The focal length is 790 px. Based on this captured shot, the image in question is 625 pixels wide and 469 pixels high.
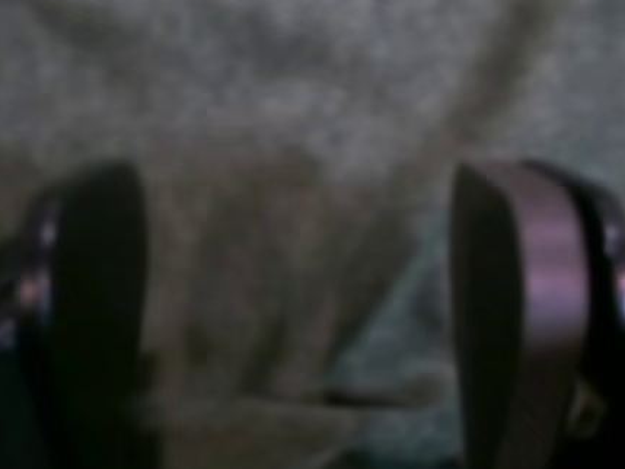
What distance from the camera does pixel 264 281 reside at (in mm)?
140

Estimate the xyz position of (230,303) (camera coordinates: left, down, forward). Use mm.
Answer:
(14, 12, 140)

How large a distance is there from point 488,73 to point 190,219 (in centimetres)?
5.9

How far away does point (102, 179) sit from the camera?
99mm

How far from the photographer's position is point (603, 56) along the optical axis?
14.4 centimetres

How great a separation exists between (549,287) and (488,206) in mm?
16

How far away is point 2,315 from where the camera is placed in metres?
0.081

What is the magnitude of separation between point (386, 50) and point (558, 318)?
0.252 ft

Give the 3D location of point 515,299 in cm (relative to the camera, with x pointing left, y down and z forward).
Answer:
(-2.1, 0.7, 8.3)

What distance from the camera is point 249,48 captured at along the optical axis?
14.2 centimetres

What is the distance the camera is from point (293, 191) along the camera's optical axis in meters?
0.140

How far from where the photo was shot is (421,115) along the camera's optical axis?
0.465ft

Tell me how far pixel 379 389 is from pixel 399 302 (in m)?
0.016

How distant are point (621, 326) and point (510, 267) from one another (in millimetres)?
13

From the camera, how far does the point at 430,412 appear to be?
0.136 m

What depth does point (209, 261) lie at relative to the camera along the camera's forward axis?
0.140 m

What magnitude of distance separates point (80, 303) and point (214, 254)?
0.050 m

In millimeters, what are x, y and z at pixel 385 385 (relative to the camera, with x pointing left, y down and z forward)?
(-13, 26, 138)
